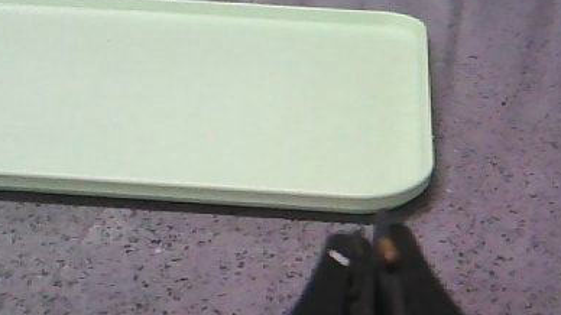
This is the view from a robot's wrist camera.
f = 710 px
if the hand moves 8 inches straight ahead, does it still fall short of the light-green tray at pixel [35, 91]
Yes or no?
yes
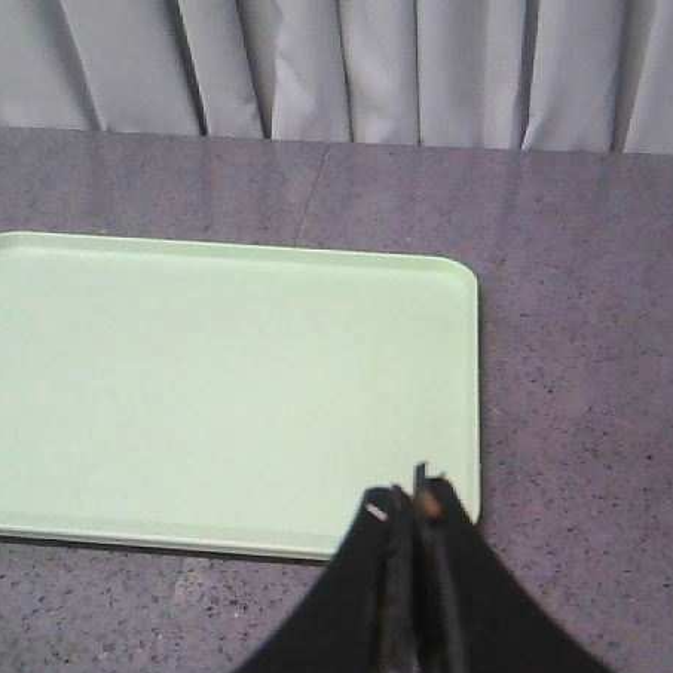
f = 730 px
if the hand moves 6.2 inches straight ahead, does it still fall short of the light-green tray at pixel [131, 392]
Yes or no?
yes
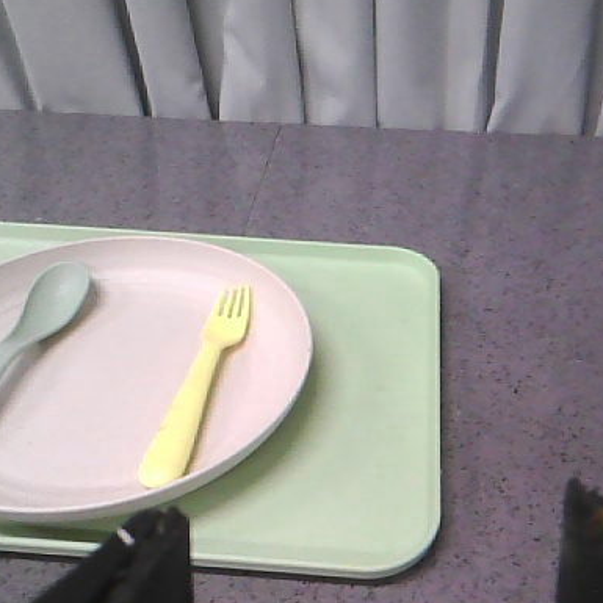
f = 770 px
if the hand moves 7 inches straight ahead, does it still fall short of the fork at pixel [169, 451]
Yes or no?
yes
